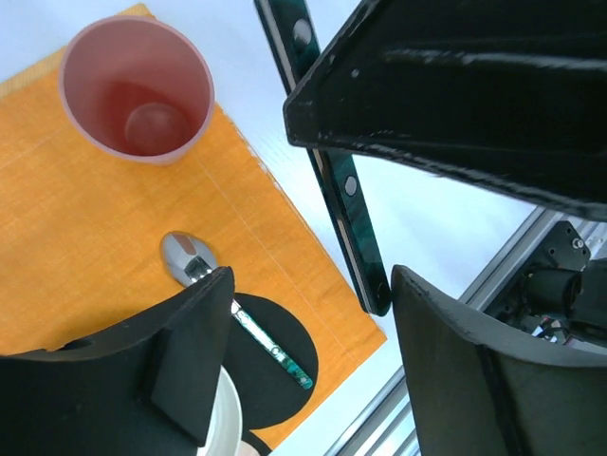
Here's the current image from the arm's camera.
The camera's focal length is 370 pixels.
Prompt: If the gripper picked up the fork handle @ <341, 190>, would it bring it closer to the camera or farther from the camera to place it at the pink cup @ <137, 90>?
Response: Farther

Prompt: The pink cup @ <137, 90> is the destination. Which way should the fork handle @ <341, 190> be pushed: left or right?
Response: Left

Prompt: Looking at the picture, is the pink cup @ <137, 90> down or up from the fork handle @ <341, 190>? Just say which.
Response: Up

